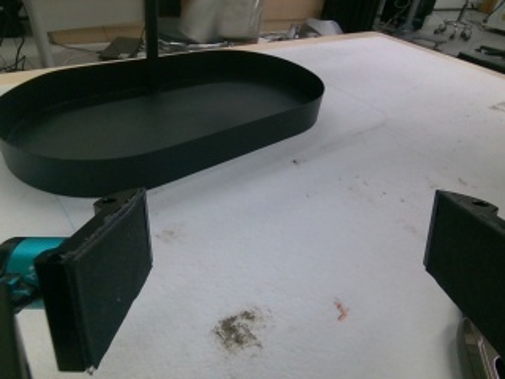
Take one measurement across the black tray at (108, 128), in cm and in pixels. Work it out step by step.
Real size ≈ 28.4 cm
Opposite edges: (0, 147), (321, 90)
Size in pixels = √((321 − 0)² + (147 − 90)²) = 326 px
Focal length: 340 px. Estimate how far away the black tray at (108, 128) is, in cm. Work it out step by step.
Distance from the camera = focal length × real size ÷ size in pixels = 340 × 28.4 ÷ 326 = 29.6 cm
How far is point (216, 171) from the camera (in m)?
0.265
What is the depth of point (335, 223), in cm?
23.4
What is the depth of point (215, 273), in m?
0.190
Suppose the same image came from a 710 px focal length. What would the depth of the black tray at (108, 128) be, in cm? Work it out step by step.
Distance from the camera = focal length × real size ÷ size in pixels = 710 × 28.4 ÷ 326 = 61.9 cm
